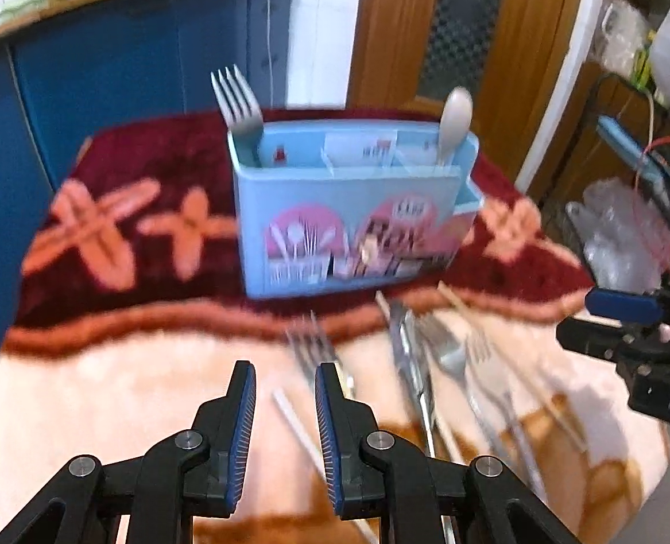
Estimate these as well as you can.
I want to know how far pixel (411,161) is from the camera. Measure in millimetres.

~279 millimetres.

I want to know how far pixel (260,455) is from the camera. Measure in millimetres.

~184 millimetres.

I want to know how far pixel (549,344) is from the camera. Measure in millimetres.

~269 millimetres.

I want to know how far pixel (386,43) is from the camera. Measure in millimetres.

~1186 millimetres.

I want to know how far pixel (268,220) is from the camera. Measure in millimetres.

~209 millimetres.

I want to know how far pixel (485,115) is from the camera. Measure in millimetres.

~1321 millimetres.

